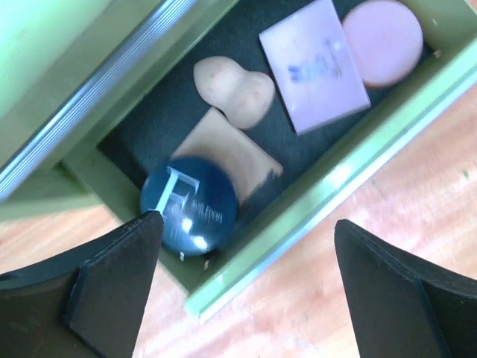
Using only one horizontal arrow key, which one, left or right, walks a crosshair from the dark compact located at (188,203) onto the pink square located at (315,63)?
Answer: Right
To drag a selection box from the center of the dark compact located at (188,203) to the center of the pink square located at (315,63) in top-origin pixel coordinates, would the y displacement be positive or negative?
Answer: Negative
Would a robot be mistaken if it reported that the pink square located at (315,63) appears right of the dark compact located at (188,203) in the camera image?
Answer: No
